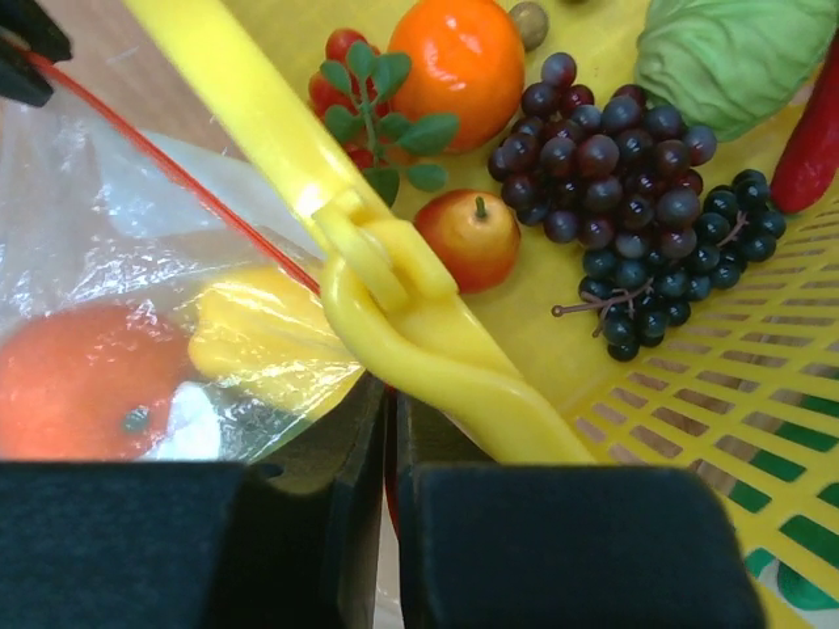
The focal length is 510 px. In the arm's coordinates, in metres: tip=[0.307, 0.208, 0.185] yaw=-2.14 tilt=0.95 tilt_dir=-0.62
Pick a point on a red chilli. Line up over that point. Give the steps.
Red chilli: pixel (808, 164)
Where the gripper would land: (393, 378)
Gap right in the image ≈ 0.238 m
Gap up in the image ≈ 0.113 m
Image right, in the arm's axes = (cos(yaw), sin(yaw)) = (cos(-2.14), sin(-2.14)) = (-0.539, -0.842)
Image up, in the arm's axes = (-sin(yaw), cos(yaw)) = (0.842, -0.539)
Move = gap right · image right + gap up · image up = 0.238 · (-0.539, -0.842) + 0.113 · (0.842, -0.539) = (-0.033, -0.261) m
Target = tip + move = (0.307, 0.208) + (-0.033, -0.261) = (0.274, -0.053) m
Distance to move = √((-0.033)² + (-0.261)²) = 0.263 m
Already lined up (within 0.02 m)? 0.263 ≥ 0.02, so no
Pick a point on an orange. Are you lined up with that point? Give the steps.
Orange: pixel (464, 49)
Where the gripper would land: (393, 378)
Gap right in the image ≈ 0.040 m
Gap up in the image ≈ 0.164 m
Image right, in the arm's axes = (cos(yaw), sin(yaw)) = (cos(-2.14), sin(-2.14)) = (-0.539, -0.842)
Image up, in the arm's axes = (-sin(yaw), cos(yaw)) = (0.842, -0.539)
Move = gap right · image right + gap up · image up = 0.040 · (-0.539, -0.842) + 0.164 · (0.842, -0.539) = (0.117, -0.122) m
Target = tip + move = (0.307, 0.208) + (0.117, -0.122) = (0.424, 0.086) m
Distance to move = √(0.117² + (-0.122)²) = 0.169 m
Lined up (within 0.02 m)? 0.169 ≥ 0.02, so no
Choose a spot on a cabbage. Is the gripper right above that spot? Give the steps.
Cabbage: pixel (729, 62)
Where the gripper would land: (393, 378)
Gap right in the image ≈ 0.163 m
Gap up in the image ≈ 0.146 m
Image right, in the arm's axes = (cos(yaw), sin(yaw)) = (cos(-2.14), sin(-2.14)) = (-0.539, -0.842)
Image up, in the arm's axes = (-sin(yaw), cos(yaw)) = (0.842, -0.539)
Move = gap right · image right + gap up · image up = 0.163 · (-0.539, -0.842) + 0.146 · (0.842, -0.539) = (0.035, -0.216) m
Target = tip + move = (0.307, 0.208) + (0.035, -0.216) = (0.342, -0.008) m
Distance to move = √(0.035² + (-0.216)²) = 0.219 m
Lined up (within 0.02 m)? 0.219 ≥ 0.02, so no
